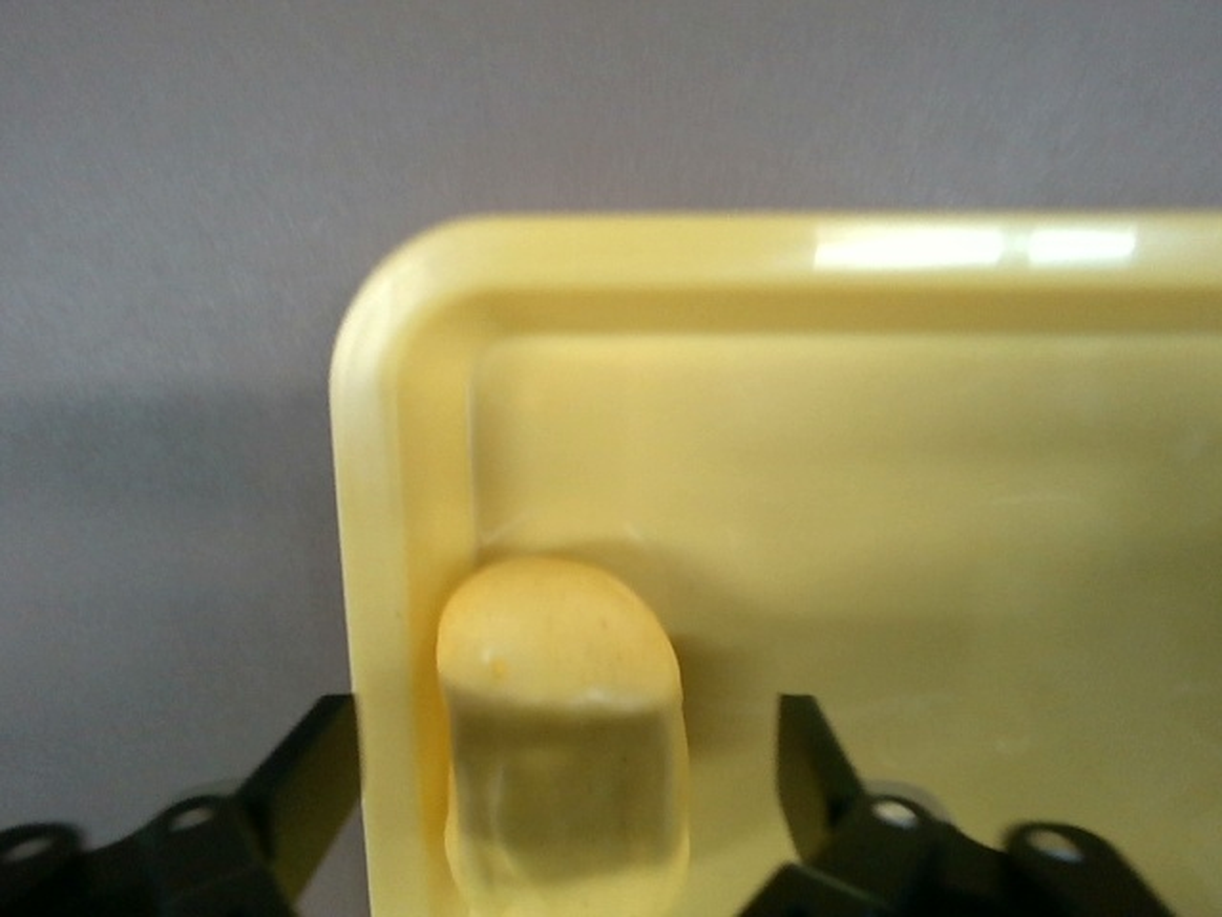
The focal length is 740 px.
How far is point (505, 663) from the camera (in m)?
0.17
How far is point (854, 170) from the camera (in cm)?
17.7
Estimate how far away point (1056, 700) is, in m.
0.20
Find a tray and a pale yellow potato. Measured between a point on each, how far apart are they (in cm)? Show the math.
Tray: at (394, 459), depth ~ 17.9 cm
Pale yellow potato: at (566, 726), depth ~ 16.9 cm
Offset across the image ~ 7.4 cm
Depth offset = 17.9 - 16.9 = 1.0 cm
Total distance = sqrt(offset across the image**2 + depth offset**2) = sqrt(7.4**2 + 1.0**2) = 7.5 cm
